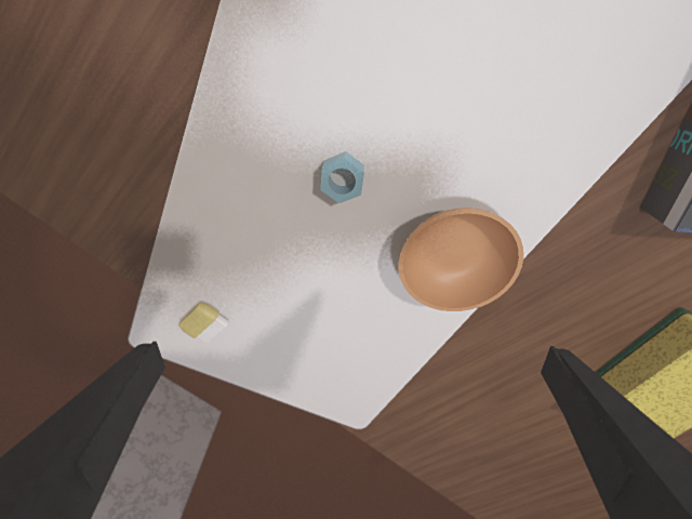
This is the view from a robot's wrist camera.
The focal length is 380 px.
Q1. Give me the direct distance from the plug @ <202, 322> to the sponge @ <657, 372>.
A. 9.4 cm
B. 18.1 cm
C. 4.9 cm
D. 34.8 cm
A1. D

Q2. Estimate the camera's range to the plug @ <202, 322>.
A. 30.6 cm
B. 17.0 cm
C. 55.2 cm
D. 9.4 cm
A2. A

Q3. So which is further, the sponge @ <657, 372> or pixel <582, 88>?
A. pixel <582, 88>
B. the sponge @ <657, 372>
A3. B

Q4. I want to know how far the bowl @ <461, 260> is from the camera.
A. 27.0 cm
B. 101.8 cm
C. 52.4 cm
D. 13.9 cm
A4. A

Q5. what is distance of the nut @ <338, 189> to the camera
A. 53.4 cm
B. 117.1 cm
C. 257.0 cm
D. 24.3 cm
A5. D

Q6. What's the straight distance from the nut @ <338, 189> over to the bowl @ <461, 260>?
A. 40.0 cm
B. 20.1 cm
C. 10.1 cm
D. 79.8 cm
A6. C

